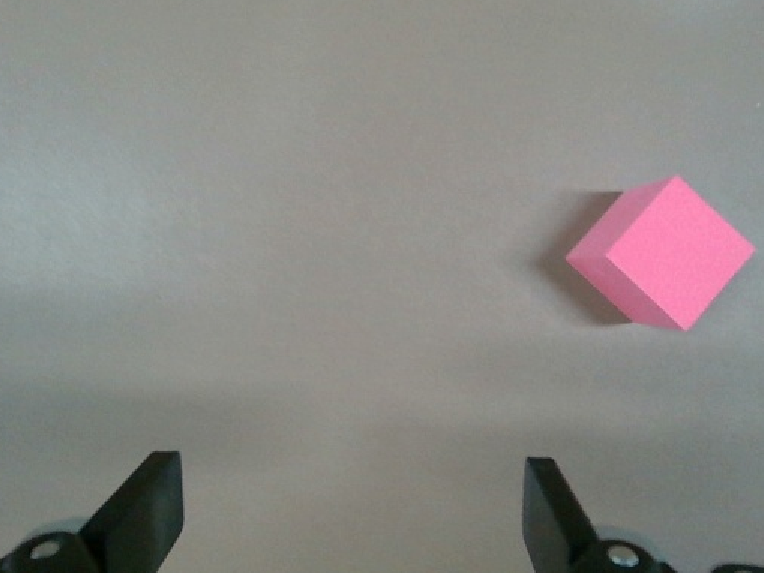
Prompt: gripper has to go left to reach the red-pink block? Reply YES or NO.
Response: NO

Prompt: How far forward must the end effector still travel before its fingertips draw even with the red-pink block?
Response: The approach depth from the fingertips to the red-pink block is about 6 inches.

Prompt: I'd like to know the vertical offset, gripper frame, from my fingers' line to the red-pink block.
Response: To bring the jaws onto the red-pink block vertically in the wrist view, the gripper should travel 2 inches up.

